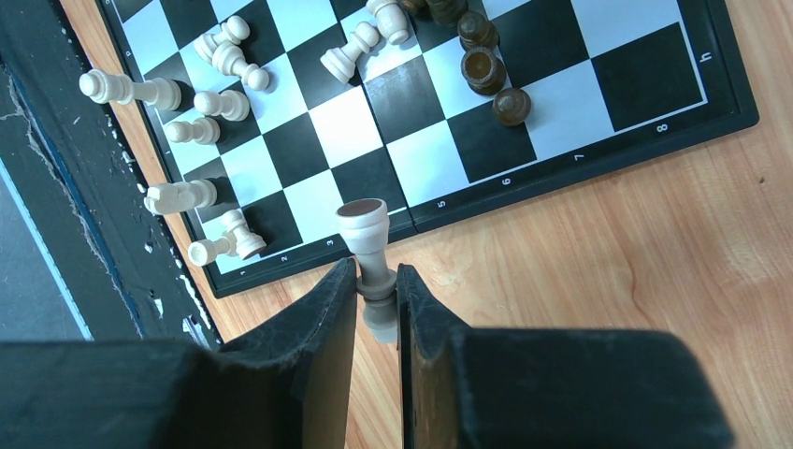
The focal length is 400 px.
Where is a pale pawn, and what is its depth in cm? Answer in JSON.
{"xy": [339, 58], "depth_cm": 18.2}
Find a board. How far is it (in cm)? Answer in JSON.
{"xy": [626, 65], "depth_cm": 15.8}
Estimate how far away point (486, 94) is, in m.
0.168
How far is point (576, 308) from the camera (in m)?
0.197
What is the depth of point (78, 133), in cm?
28.8
